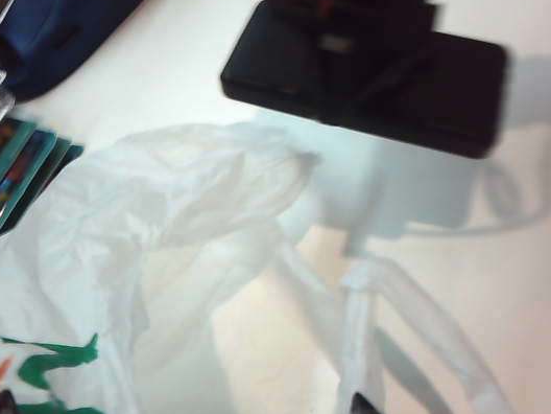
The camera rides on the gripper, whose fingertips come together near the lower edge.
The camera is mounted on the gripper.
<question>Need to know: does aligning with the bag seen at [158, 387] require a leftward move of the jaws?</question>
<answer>Yes</answer>
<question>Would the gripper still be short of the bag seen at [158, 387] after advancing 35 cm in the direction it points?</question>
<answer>No</answer>
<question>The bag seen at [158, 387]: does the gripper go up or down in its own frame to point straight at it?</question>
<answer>Down</answer>
